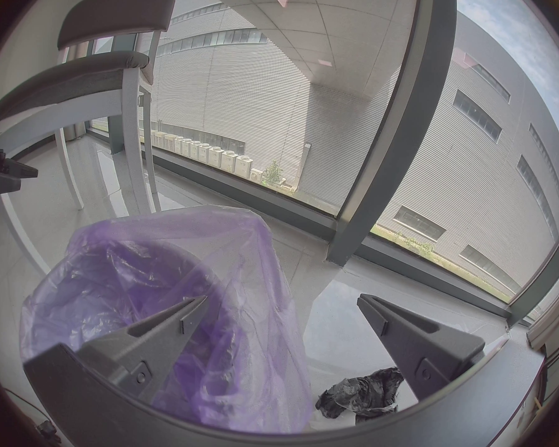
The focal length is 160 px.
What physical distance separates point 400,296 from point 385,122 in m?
0.55

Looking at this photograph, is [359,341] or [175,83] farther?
[175,83]

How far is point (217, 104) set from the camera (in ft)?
1.75

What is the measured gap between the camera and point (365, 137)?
42.5 cm

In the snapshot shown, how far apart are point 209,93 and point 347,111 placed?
0.54 metres

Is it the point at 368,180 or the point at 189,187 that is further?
the point at 189,187

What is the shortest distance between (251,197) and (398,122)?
1.698 ft

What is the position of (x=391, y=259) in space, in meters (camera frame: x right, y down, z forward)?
(0.403, 0.133, 0.505)

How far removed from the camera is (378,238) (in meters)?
0.57

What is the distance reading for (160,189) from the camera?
0.59 meters

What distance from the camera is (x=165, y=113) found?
0.64 meters

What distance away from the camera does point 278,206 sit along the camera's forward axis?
58.5cm

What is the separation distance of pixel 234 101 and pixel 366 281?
796 mm

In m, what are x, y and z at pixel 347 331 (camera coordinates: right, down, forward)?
(0.167, 0.269, 0.340)

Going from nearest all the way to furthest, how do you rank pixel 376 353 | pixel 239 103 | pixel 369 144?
pixel 376 353
pixel 369 144
pixel 239 103

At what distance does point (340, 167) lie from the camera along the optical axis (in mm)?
506

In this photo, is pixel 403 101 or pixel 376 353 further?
pixel 376 353

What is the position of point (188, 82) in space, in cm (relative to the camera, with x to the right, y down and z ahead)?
(-40.9, -62.0, 51.2)

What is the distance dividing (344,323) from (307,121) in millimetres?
601

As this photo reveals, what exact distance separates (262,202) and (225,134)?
0.33m

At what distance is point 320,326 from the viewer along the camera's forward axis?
0.34 m

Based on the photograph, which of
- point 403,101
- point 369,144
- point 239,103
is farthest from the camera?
point 239,103

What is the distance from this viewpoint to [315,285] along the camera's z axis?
1.426 feet
